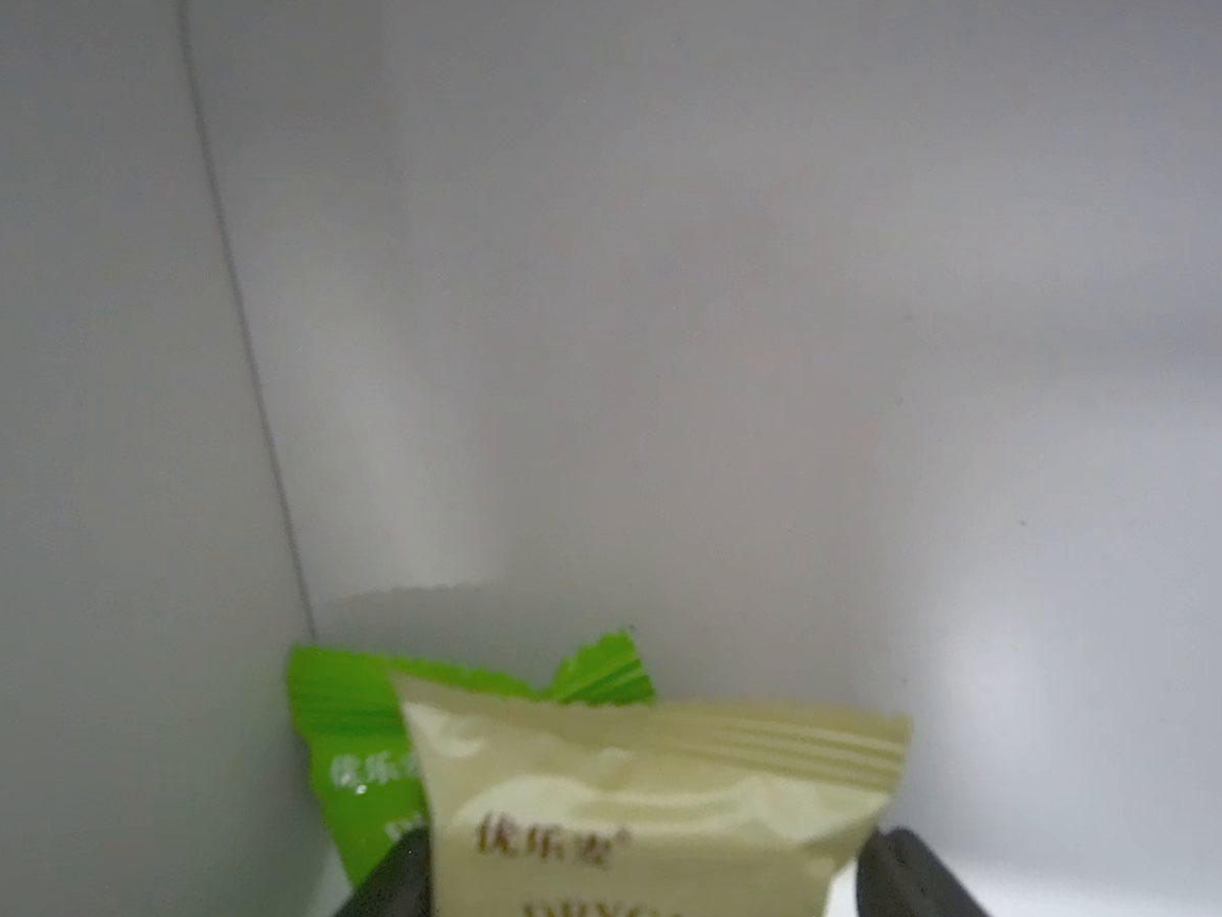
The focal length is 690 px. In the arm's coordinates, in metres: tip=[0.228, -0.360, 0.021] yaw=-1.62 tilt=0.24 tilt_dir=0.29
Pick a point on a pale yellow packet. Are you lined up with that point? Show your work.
Pale yellow packet: pixel (639, 839)
Where the gripper would land: (627, 828)
Offset right in the picture ≈ 0.003 m
Offset up in the picture ≈ 0.019 m
Picture right, in the arm's axes = (cos(yaw), sin(yaw)) = (cos(-1.62), sin(-1.62)) = (-0.049, -0.999)
Picture up, in the arm's axes = (-sin(yaw), cos(yaw)) = (0.999, -0.049)
Move = offset right * picture right + offset up * picture up = 0.003 * (-0.049, -0.999) + 0.019 * (0.999, -0.049) = (0.019, -0.004) m
New position = tip + move = (0.228, -0.360) + (0.019, -0.004) = (0.247, -0.364) m
Length of the move = sqrt(0.019^2 + (-0.004)^2) = 0.019 m
Lined up (within 0.02 m)? 0.019 < 0.02, so yes
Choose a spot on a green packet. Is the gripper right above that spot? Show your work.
Green packet: pixel (343, 701)
Where the gripper would land: (627, 828)
Offset right in the picture ≈ -0.036 m
Offset up in the picture ≈ 0.019 m
Picture right, in the arm's axes = (cos(yaw), sin(yaw)) = (cos(-1.62), sin(-1.62)) = (-0.049, -0.999)
Picture up, in the arm's axes = (-sin(yaw), cos(yaw)) = (0.999, -0.049)
Move = offset right * picture right + offset up * picture up = -0.036 * (-0.049, -0.999) + 0.019 * (0.999, -0.049) = (0.021, 0.035) m
New position = tip + move = (0.228, -0.360) + (0.021, 0.035) = (0.249, -0.325) m
Length of the move = sqrt(0.021^2 + 0.035^2) = 0.041 m
Lined up (within 0.02 m)? 0.041 >= 0.02, so no
